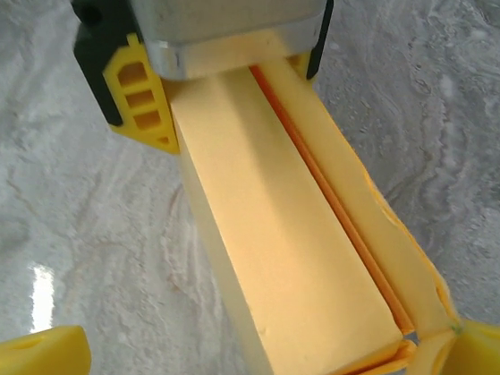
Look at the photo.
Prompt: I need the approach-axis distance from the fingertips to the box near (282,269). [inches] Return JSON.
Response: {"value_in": 0.9}

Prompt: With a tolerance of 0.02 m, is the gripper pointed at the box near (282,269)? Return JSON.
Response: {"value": true}

